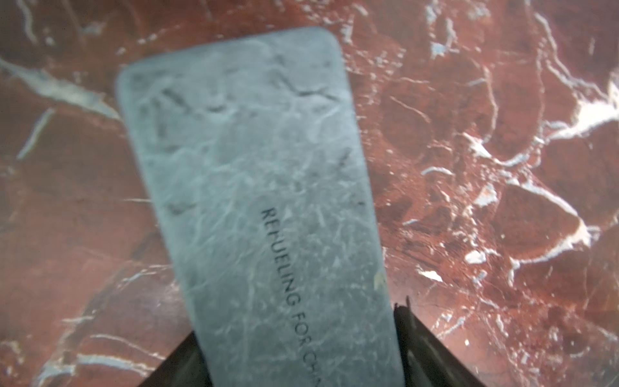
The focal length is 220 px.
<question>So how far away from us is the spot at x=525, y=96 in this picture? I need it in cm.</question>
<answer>11.5cm</answer>
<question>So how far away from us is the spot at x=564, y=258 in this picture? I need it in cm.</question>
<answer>13.0cm</answer>
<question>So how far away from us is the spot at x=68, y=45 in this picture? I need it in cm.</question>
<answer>8.2cm</answer>
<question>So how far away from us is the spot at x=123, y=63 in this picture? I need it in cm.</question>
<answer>8.6cm</answer>
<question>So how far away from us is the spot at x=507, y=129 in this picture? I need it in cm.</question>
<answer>11.5cm</answer>
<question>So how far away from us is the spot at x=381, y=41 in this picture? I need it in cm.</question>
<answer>10.0cm</answer>
